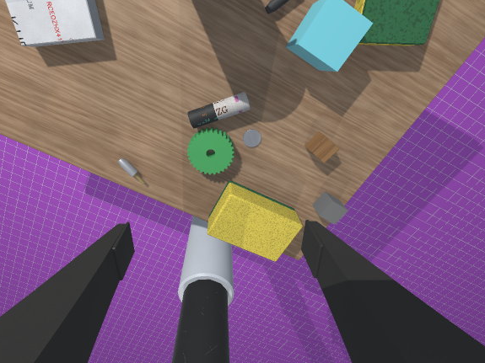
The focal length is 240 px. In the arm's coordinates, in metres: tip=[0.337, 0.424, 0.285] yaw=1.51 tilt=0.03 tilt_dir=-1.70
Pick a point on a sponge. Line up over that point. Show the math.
Sponge: at (253, 221)
Going straight down, the gripper lands at: (220, 128)
Error right in the image ~ 0.041 m
Error up in the image ~ -0.110 m
Image right, in the arm's axes = (cos(yaw), sin(yaw)) = (cos(1.51), sin(1.51)) = (0.061, 0.998)
Image up, in the arm's axes = (-sin(yaw), cos(yaw)) = (-0.998, 0.061)
Move = error right * image right + error up * image up = 0.041 * (0.061, 0.998) + (-0.110) * (-0.998, 0.061) = (0.112, 0.034) m
Target = tip + move = (0.337, 0.424) + (0.112, 0.034) = (0.449, 0.458) m
Length of the move = sqrt(0.112**2 + 0.034**2) = 0.117 m
Already lined up (within 0.02 m)? 0.117 >= 0.02, so no
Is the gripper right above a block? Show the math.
Block: at (329, 33)
Going straight down, the gripper lands at: (220, 128)
Error right in the image ~ 0.098 m
Error up in the image ~ 0.099 m
Image right, in the arm's axes = (cos(yaw), sin(yaw)) = (cos(1.51), sin(1.51)) = (0.061, 0.998)
Image up, in the arm's axes = (-sin(yaw), cos(yaw)) = (-0.998, 0.061)
Move = error right * image right + error up * image up = 0.098 * (0.061, 0.998) + 0.099 * (-0.998, 0.061) = (-0.093, 0.104) m
Target = tip + move = (0.337, 0.424) + (-0.093, 0.104) = (0.244, 0.528) m
Length of the move = sqrt((-0.093)**2 + 0.104**2) = 0.140 m
Lined up (within 0.02 m)? 0.140 >= 0.02, so no
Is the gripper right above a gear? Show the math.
Gear: at (211, 158)
Going straight down, the gripper lands at: (220, 128)
Error right in the image ~ -0.011 m
Error up in the image ~ -0.033 m
Image right, in the arm's axes = (cos(yaw), sin(yaw)) = (cos(1.51), sin(1.51)) = (0.061, 0.998)
Image up, in the arm's axes = (-sin(yaw), cos(yaw)) = (-0.998, 0.061)
Move = error right * image right + error up * image up = -0.011 * (0.061, 0.998) + (-0.033) * (-0.998, 0.061) = (0.032, -0.013) m
Target = tip + move = (0.337, 0.424) + (0.032, -0.013) = (0.369, 0.411) m
Length of the move = sqrt(0.032**2 + (-0.013)**2) = 0.035 m
Lined up (within 0.02 m)? 0.035 >= 0.02, so no
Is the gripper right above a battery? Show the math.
Battery: at (219, 110)
Going straight down, the gripper lands at: (220, 128)
Error right in the image ~ -0.001 m
Error up in the image ~ 0.026 m
Image right, in the arm's axes = (cos(yaw), sin(yaw)) = (cos(1.51), sin(1.51)) = (0.061, 0.998)
Image up, in the arm's axes = (-sin(yaw), cos(yaw)) = (-0.998, 0.061)
Move = error right * image right + error up * image up = -0.001 * (0.061, 0.998) + 0.026 * (-0.998, 0.061) = (-0.026, 0.001) m
Target = tip + move = (0.337, 0.424) + (-0.026, 0.001) = (0.311, 0.425) m
Length of the move = sqrt((-0.026)**2 + 0.001**2) = 0.026 m
Lined up (within 0.02 m)? 0.026 >= 0.02, so no
